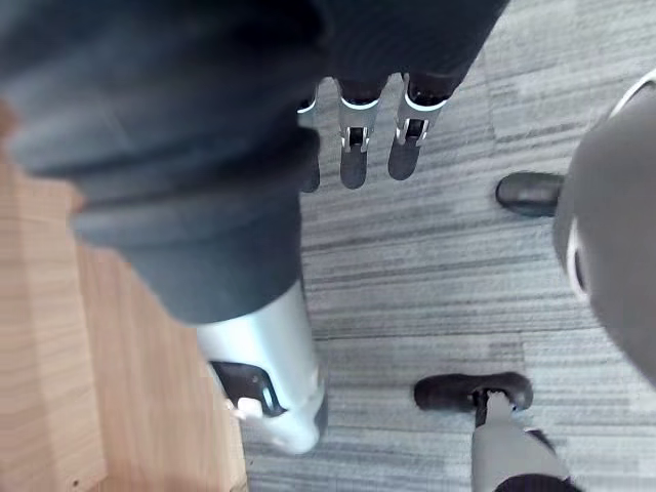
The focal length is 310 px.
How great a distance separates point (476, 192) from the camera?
0.542 metres

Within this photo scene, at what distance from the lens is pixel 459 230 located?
0.552 meters

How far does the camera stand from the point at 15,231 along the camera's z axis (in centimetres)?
65.4

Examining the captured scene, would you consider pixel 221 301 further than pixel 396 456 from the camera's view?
No

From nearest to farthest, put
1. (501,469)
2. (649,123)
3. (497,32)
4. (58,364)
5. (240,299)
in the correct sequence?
(240,299) < (649,123) < (501,469) < (497,32) < (58,364)

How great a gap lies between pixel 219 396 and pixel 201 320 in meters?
0.688

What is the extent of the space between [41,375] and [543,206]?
1013mm

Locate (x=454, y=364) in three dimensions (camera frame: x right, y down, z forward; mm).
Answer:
(245, 193, 563)

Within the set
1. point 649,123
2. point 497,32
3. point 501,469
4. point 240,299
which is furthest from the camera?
point 497,32

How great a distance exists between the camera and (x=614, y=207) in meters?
0.165

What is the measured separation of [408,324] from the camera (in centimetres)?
58.5

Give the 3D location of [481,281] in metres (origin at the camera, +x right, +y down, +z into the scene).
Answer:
(0.283, 0.042, 0.544)

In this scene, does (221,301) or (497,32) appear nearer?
(221,301)

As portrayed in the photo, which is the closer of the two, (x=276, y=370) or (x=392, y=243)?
(x=276, y=370)

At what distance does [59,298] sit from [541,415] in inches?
39.48

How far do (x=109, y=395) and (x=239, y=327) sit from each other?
898 millimetres

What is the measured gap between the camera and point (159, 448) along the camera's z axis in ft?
2.291

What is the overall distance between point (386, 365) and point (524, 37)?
2.016 feet

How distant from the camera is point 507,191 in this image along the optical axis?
0.504 m

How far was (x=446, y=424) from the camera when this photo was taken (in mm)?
570

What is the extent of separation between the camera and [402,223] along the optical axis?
582mm

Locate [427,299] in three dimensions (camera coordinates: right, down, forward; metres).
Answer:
(0.200, 0.078, 0.573)

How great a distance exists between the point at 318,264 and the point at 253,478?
0.510 m
